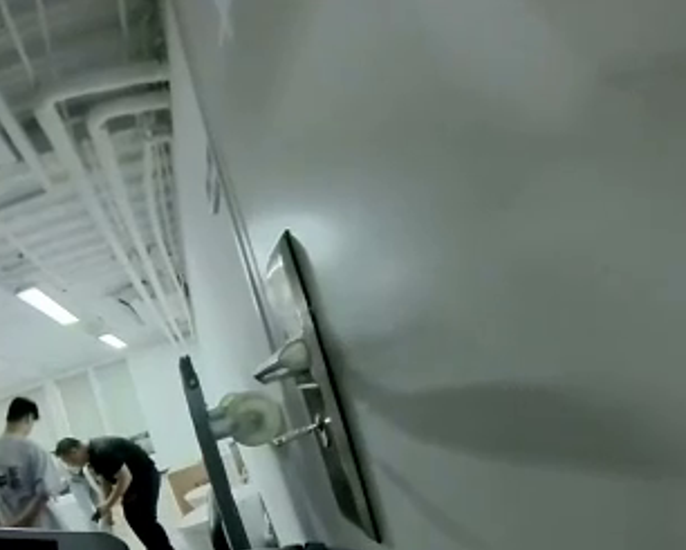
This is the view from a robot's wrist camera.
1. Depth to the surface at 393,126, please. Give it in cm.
From the viewpoint of this photo, the surface at 393,126 is 17.6 cm away.
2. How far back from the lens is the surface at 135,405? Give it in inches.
Along the camera's viewing axis, the surface at 135,405 is 172.0 in out.
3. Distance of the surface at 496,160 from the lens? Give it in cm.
In this image, the depth of the surface at 496,160 is roughly 12.8 cm.
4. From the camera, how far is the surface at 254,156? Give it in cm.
From the lens, the surface at 254,156 is about 38.0 cm away.
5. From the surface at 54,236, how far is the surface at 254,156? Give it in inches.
Measured in 3D, the distance from the surface at 54,236 to the surface at 254,156 is 93.3 in.
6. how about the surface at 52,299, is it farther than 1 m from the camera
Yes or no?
Yes
